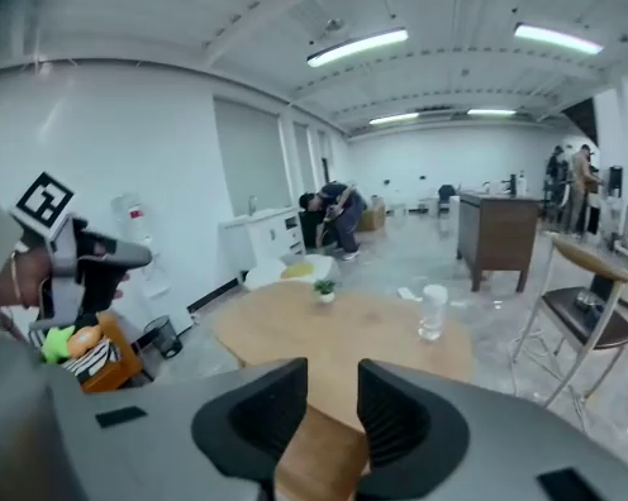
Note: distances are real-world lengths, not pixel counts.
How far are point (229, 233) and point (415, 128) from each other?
4.753m

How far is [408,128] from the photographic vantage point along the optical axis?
3.969 metres

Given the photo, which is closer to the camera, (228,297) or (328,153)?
(228,297)

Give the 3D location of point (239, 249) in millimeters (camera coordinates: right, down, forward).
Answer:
(-849, -14, 2149)

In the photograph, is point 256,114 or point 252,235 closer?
point 252,235

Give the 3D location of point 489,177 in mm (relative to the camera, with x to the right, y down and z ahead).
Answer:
(4153, -1879, 3367)

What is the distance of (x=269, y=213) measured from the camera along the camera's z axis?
229.1cm

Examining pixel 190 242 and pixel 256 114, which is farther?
pixel 256 114

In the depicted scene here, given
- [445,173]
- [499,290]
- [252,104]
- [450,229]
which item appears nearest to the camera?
[499,290]

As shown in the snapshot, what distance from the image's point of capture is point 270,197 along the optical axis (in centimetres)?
312.7

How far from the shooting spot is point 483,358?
2.198 ft

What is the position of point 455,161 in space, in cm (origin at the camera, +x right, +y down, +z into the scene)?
(334.0, -225.6, 369.0)

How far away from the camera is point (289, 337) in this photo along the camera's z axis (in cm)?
60.3

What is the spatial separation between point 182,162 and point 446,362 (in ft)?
8.385

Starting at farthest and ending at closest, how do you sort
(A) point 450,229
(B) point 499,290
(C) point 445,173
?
1. (C) point 445,173
2. (A) point 450,229
3. (B) point 499,290

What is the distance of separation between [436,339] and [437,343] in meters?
0.015

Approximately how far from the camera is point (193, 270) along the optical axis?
1900 millimetres

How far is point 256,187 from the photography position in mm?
2854

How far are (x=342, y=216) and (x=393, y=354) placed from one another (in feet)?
6.910

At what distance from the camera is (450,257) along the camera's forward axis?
191.8 centimetres

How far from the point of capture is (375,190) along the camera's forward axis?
4.881m

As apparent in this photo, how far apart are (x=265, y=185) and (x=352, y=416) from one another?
3.181 meters

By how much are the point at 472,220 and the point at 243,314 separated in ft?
5.688
